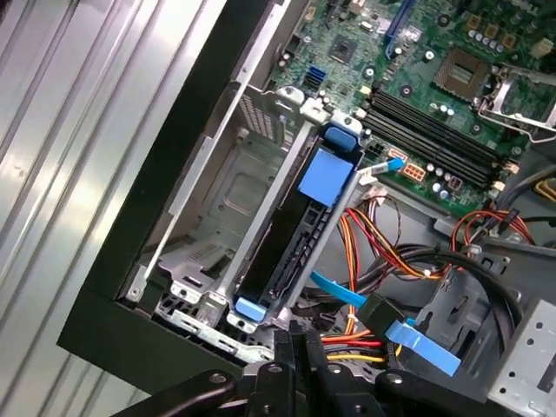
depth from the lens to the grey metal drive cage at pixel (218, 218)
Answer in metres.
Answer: 0.341 m
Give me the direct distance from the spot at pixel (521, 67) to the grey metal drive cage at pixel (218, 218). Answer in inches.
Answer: 12.6 in
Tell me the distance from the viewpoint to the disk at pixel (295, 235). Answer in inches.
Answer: 7.5 in
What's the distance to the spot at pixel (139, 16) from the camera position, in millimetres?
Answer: 343 mm
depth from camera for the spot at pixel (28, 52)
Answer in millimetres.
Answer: 345 mm
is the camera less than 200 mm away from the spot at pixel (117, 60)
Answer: no
